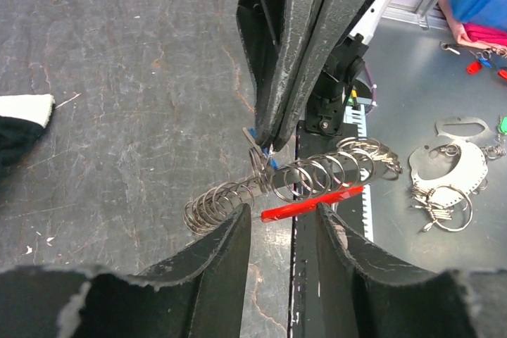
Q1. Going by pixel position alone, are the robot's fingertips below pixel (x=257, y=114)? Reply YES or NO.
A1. YES.

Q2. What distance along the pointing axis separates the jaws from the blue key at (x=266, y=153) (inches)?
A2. 0.3

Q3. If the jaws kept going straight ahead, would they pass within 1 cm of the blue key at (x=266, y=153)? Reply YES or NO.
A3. NO.

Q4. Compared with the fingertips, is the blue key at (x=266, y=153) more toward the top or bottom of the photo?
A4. Top.

